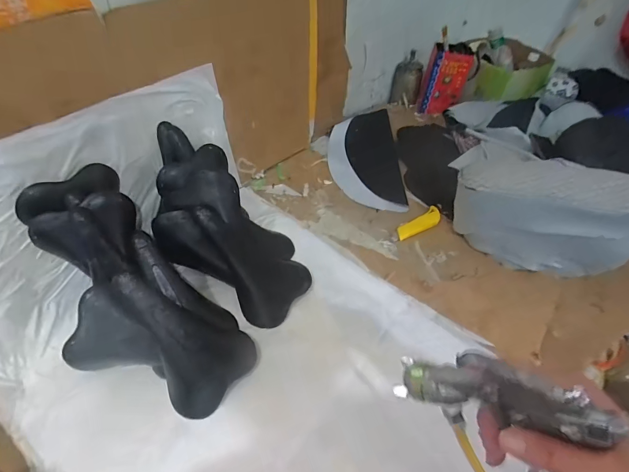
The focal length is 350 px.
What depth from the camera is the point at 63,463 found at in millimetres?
524

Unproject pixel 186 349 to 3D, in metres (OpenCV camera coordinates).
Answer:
(-0.199, 0.177, 0.541)

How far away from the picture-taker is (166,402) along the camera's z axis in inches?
22.14

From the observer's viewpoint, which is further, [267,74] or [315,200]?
[315,200]

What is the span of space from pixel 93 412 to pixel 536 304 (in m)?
0.815

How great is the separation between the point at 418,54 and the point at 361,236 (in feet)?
2.593

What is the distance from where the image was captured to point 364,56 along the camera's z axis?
100.5 cm

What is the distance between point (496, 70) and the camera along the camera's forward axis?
1000mm

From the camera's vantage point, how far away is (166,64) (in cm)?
60.6

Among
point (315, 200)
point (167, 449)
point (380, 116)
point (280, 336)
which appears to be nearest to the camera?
point (167, 449)

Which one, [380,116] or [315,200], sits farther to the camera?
[380,116]

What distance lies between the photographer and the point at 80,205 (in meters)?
0.550

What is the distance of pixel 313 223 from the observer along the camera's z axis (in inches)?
31.63

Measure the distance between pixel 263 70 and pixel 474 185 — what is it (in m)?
0.496

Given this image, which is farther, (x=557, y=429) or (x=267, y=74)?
(x=267, y=74)

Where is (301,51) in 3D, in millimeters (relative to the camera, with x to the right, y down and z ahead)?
(-28, -402, 760)

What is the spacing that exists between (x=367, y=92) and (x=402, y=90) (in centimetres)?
13.4

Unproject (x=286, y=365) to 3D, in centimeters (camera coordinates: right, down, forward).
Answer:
(-4.8, 22.1, 59.2)

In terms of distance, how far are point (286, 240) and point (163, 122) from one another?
13.20 inches

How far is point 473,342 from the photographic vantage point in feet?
2.099

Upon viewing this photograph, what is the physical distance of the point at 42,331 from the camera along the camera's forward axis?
0.622 m

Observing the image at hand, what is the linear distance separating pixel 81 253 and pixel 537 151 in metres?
0.994

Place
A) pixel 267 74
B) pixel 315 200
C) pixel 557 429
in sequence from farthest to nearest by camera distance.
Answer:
pixel 315 200
pixel 267 74
pixel 557 429
